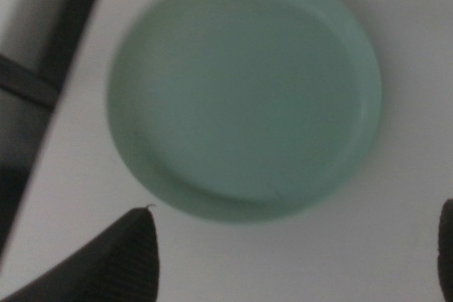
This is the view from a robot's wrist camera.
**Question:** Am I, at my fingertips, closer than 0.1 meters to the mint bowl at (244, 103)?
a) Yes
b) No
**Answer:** b)

